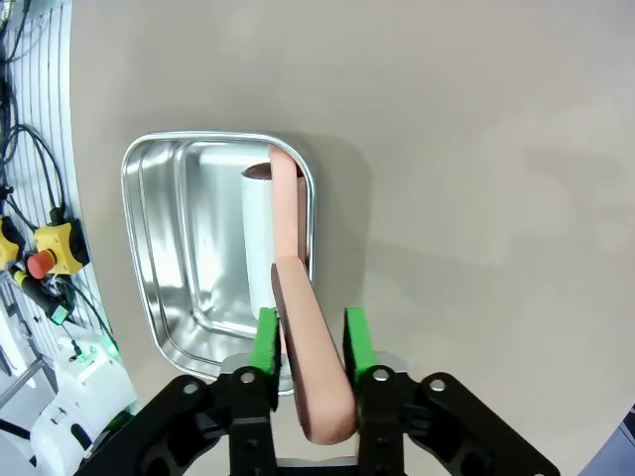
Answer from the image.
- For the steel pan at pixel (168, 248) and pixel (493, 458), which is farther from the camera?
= steel pan at pixel (168, 248)
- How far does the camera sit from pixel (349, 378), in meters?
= 0.116
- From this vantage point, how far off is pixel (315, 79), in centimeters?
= 21.4
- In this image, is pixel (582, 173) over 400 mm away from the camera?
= no
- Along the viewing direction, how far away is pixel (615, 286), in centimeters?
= 21.5
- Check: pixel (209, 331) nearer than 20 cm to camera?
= no
